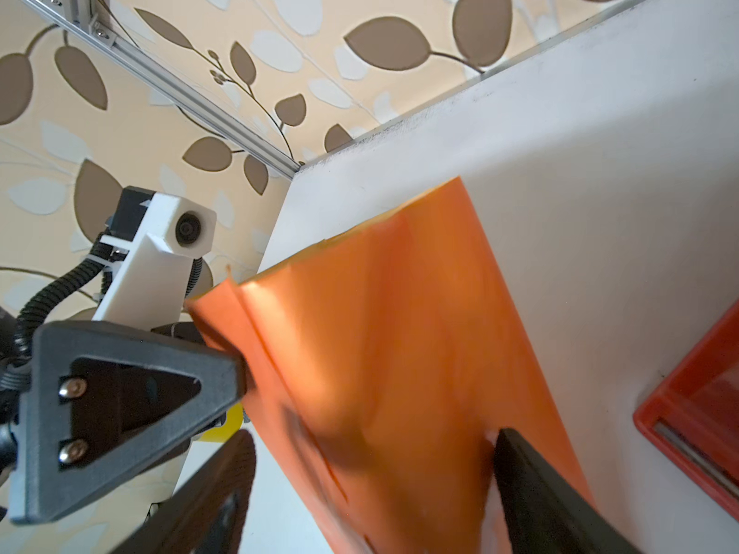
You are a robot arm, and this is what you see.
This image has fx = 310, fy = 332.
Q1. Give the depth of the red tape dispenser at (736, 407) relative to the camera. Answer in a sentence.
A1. The camera is 11.1 cm from the red tape dispenser at (736, 407).

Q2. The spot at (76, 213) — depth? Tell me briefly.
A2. Looks like 54.7 cm.

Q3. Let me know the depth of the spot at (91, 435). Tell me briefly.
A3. Roughly 13.5 cm.

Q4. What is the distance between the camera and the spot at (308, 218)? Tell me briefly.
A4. Maybe 57.7 cm.

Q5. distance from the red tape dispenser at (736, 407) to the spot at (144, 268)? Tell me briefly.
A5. It's about 29.1 cm.

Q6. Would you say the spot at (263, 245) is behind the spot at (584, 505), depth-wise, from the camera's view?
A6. yes

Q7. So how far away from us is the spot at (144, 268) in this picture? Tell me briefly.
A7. That's 19.5 cm.

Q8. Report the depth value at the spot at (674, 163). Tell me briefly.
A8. The depth is 19.5 cm.

